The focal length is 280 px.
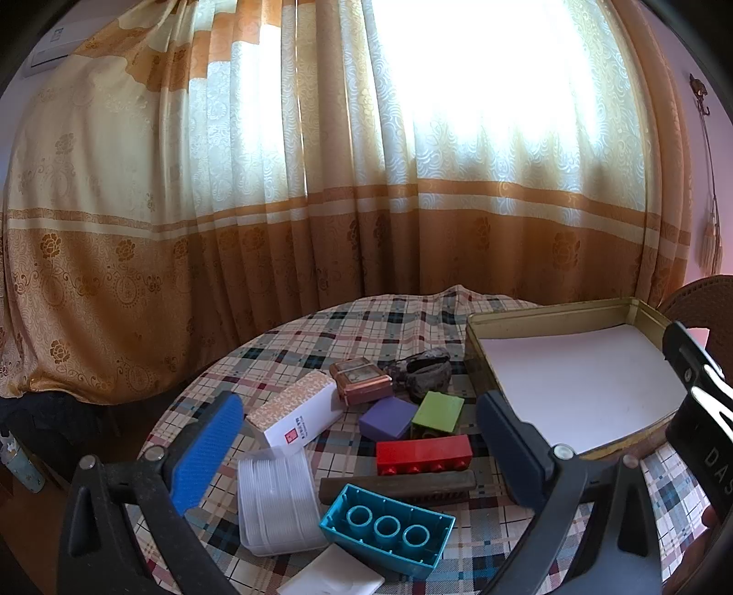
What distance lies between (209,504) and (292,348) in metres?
0.22

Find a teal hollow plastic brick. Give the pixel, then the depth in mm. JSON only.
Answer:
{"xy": [387, 531], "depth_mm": 116}

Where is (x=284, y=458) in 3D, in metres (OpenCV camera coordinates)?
(-0.053, 0.104, 0.176)

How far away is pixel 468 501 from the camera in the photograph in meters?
0.15

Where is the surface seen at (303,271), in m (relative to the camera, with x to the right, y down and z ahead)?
(-0.158, -0.121, 0.787)

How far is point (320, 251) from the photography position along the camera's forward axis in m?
0.73

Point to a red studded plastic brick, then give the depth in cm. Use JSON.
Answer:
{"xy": [424, 453], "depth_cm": 16.2}

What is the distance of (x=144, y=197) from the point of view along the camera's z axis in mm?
792

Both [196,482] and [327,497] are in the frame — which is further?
[327,497]

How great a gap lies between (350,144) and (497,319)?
52.8cm

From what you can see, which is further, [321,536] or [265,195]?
[265,195]

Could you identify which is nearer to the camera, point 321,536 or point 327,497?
point 321,536

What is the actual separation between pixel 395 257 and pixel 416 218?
110mm

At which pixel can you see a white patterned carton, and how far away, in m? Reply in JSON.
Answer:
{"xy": [298, 414], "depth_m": 0.201}

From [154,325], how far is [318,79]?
1013 mm

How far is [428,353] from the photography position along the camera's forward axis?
26.5cm

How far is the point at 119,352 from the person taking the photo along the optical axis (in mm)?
721

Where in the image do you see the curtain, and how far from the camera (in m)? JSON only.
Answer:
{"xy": [367, 160], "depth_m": 0.586}

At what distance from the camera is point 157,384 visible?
2.932 feet

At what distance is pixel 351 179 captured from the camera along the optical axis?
612 mm

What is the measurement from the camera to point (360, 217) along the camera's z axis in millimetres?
651
